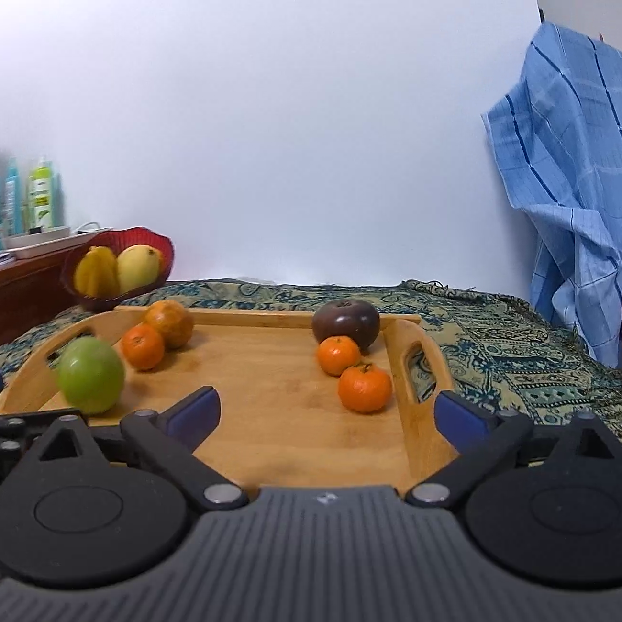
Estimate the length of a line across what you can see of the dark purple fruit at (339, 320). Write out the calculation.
Physical span ≈ 6.5 cm
Endpoints: (313, 316), (379, 328)
Span in the image = √((379 − 313)² + (328 − 316)²) = 67 px
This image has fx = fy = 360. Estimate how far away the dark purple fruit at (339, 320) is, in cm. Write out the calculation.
Distance = focal length × physical span / span in the image = 360 × 6.5 / 67 = 34.9 cm
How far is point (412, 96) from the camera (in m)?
0.645
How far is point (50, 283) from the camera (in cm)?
52.3
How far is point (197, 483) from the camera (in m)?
0.059
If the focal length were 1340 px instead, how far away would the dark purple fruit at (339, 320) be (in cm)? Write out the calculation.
Distance = focal length × physical span / span in the image = 1340 × 6.5 / 67 = 130.0 cm
